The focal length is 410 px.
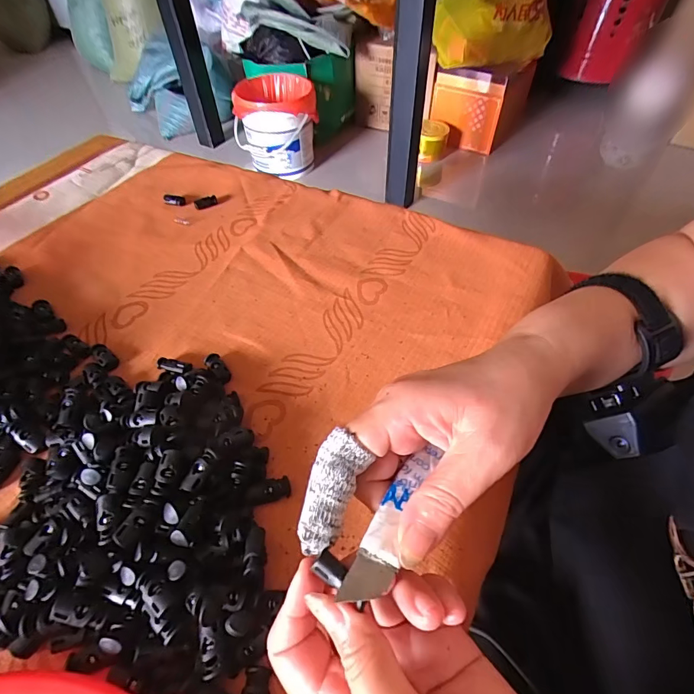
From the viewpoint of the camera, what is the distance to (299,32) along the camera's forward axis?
4.379 feet

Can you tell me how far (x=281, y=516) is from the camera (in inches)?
10.18

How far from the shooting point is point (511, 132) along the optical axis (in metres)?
1.670

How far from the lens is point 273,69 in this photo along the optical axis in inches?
52.26

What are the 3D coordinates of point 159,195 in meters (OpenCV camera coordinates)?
(-0.231, -0.187, 0.499)

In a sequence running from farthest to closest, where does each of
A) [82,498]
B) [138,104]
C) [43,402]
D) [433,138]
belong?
[138,104] > [433,138] > [43,402] > [82,498]

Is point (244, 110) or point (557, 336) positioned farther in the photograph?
point (244, 110)

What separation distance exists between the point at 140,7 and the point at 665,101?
222.3cm

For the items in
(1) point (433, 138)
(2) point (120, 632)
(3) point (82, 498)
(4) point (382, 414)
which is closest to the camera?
(4) point (382, 414)

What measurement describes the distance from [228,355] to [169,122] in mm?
1637

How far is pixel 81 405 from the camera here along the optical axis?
11.85 inches

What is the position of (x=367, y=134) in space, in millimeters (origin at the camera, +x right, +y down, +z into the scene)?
(87, -904, 1726)

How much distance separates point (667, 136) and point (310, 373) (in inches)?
93.12

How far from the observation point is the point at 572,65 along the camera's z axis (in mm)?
1741

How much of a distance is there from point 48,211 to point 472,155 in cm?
150.8

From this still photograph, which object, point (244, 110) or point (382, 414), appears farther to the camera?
point (244, 110)

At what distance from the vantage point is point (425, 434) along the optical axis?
185 mm

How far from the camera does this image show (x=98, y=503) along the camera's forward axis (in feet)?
0.775

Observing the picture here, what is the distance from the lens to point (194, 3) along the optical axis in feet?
5.268

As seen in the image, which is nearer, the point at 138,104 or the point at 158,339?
the point at 158,339

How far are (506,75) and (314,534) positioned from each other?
1.735 meters

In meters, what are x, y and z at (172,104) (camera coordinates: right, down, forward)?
(-0.668, -0.929, 1.556)

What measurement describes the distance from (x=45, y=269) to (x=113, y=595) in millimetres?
349
